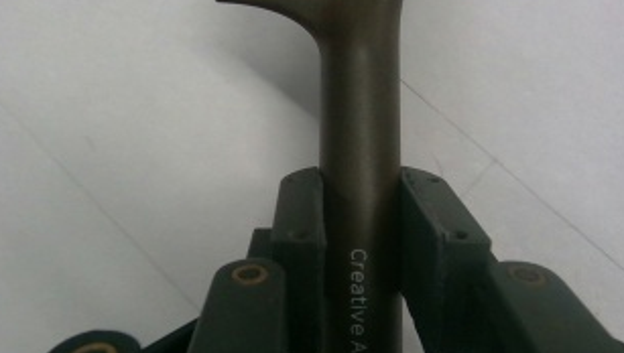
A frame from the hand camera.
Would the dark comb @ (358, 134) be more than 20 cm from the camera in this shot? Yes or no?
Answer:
no
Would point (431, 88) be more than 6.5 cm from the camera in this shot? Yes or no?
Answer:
yes
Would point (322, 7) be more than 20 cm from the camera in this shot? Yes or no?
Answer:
no
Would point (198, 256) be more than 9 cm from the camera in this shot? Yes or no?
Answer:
yes
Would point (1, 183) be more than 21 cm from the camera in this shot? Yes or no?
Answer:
no
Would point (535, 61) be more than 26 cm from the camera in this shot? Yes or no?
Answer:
no
